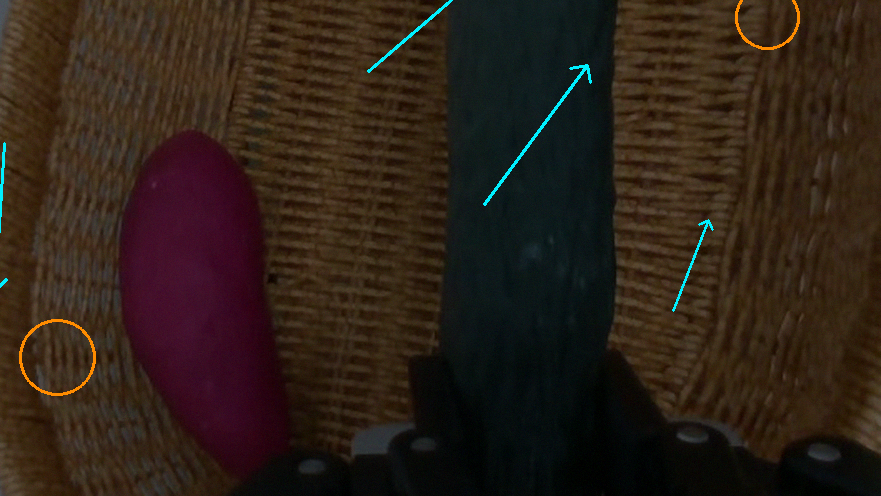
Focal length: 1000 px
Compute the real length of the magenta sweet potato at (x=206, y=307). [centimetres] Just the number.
10.8

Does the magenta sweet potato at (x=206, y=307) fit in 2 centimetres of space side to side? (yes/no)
No.

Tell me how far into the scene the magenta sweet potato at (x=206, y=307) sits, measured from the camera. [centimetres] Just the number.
31.3

